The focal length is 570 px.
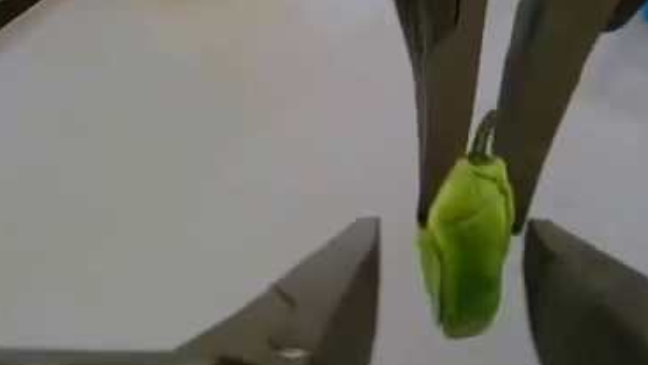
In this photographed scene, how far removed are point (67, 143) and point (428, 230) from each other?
12.66 inches

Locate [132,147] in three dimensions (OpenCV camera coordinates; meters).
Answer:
(-0.117, -0.023, 0.370)

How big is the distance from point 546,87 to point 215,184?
0.260 metres

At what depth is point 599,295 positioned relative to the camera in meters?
0.071

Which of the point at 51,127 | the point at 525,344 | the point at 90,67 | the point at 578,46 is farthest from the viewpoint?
the point at 90,67

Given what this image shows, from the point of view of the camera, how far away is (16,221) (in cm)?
33.4

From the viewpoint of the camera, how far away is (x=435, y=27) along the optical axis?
0.114m

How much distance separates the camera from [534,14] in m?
0.113

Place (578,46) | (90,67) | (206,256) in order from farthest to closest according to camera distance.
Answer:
(90,67), (206,256), (578,46)

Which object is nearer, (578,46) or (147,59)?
(578,46)

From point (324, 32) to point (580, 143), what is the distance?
21.3 centimetres

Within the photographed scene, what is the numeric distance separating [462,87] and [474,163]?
0.018 m

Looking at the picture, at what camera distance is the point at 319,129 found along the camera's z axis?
37.7cm

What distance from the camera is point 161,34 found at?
453 millimetres

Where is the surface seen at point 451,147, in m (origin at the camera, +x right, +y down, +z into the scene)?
(0.027, -0.007, 0.116)

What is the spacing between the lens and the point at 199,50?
437mm

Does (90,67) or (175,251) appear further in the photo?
(90,67)

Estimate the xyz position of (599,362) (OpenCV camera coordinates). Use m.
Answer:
(0.034, 0.022, 0.067)

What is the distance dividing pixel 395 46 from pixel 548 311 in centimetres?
37.5

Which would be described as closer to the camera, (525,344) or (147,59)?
(525,344)

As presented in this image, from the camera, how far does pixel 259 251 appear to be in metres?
0.314

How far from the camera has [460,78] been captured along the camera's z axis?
11.4cm

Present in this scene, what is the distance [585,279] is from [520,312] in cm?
22.3
